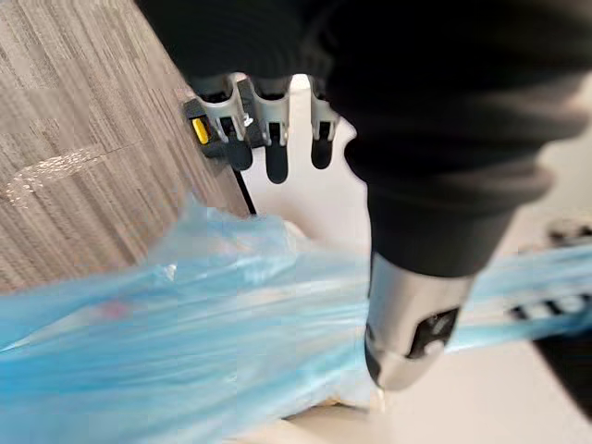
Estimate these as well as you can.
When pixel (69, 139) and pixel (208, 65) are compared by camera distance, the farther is pixel (69, 139).
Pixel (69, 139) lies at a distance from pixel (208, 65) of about 98.4 centimeters.
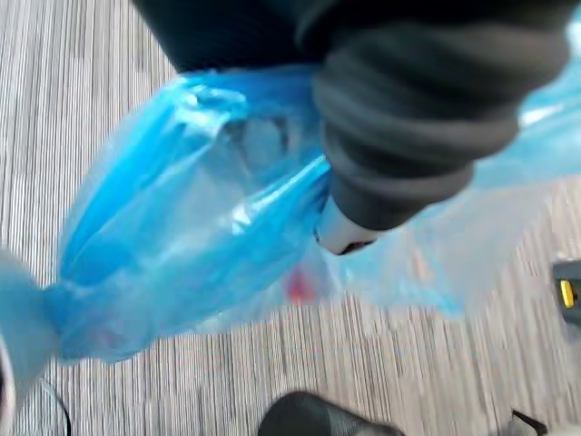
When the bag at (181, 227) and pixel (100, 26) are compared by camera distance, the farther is pixel (100, 26).
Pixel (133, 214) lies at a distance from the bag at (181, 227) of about 1.6 centimeters.
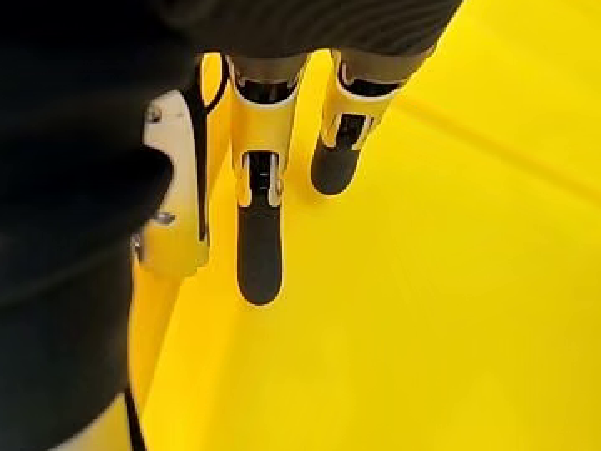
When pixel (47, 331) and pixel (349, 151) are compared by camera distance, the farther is pixel (349, 151).
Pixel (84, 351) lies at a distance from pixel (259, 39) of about 5.0 centimeters.
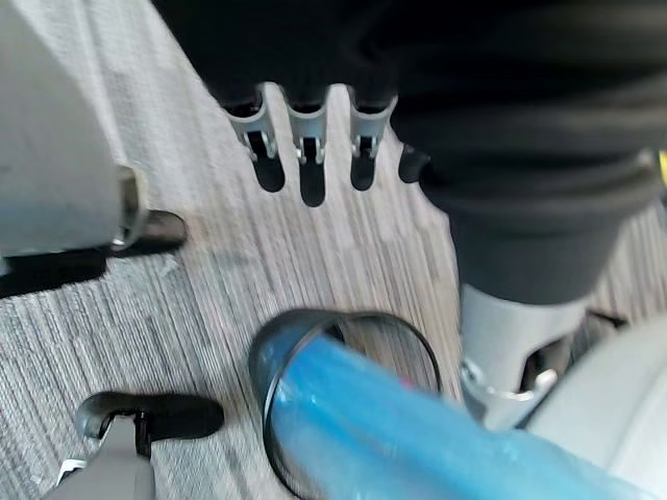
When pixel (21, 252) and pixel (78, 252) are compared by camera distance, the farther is pixel (78, 252).
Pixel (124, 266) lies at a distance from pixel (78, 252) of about 33.3 centimeters.
